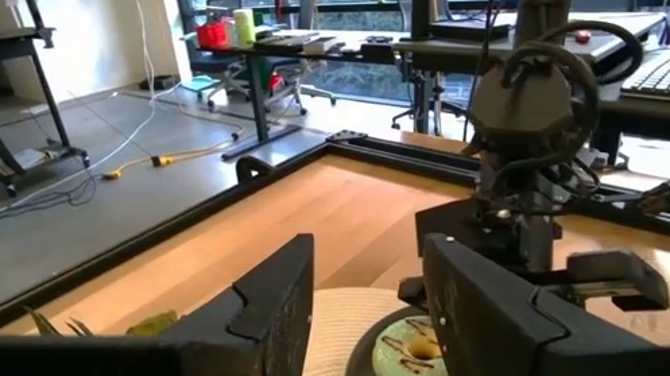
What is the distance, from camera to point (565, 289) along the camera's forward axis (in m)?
0.277

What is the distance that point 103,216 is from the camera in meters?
2.830

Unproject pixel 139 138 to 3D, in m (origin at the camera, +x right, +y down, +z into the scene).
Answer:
(-1.927, -0.493, 4.246)

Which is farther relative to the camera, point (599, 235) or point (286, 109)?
point (286, 109)

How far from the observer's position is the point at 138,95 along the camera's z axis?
575.1 cm

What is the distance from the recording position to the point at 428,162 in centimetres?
79.5

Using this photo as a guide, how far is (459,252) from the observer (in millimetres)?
94

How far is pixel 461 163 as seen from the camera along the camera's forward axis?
0.773 metres

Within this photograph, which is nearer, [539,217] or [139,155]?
[539,217]

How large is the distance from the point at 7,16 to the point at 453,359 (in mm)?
4626

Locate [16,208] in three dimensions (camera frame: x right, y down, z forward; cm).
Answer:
(-224.7, 14.3, 300.6)

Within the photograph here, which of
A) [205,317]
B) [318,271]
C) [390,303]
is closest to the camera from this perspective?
[205,317]

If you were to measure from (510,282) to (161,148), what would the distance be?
4.181m

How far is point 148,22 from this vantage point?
535.8 centimetres

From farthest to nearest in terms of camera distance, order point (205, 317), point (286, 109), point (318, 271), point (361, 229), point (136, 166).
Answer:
point (286, 109) > point (136, 166) > point (361, 229) > point (318, 271) > point (205, 317)

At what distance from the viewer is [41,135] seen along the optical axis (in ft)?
13.060

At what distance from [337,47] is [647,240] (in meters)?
2.190

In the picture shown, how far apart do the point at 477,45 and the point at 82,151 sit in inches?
143.10

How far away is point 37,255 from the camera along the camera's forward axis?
2436 millimetres

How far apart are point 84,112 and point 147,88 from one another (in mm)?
962

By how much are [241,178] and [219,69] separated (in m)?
5.262

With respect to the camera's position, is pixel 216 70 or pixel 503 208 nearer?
pixel 503 208

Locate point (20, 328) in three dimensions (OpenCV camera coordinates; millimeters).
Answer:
(-346, 155, 470)
